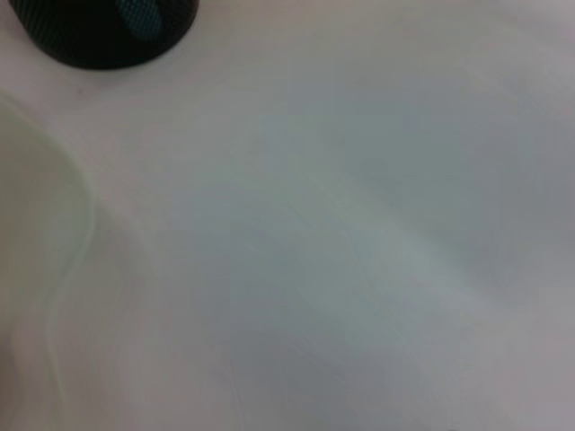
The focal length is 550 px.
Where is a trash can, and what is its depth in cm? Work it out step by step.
Pixel: (86, 33)
Endpoints: (29, 34), (184, 34)
Apparent size = 184 − 29 = 155 px
Real size ≈ 6.3 cm
Depth = focal length × real size ÷ apparent size = 550 × 6.3 ÷ 155 = 22.4 cm
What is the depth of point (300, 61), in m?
0.25
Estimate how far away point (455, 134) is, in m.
0.24
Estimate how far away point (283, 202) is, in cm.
22.5
